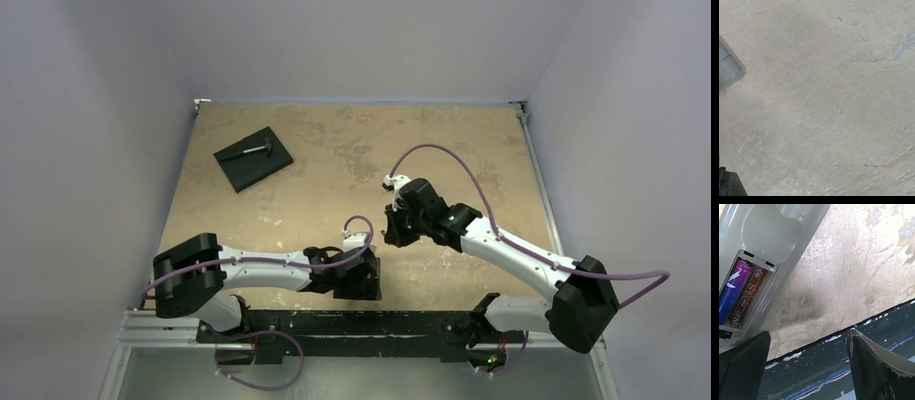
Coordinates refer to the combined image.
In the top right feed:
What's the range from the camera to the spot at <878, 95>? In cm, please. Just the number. 23.8
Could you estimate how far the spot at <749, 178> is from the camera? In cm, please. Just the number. 25.0
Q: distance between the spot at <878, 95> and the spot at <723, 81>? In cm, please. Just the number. 8.4
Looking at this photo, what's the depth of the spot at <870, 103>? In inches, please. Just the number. 9.4
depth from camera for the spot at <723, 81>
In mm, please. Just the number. 239
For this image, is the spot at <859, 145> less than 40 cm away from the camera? Yes
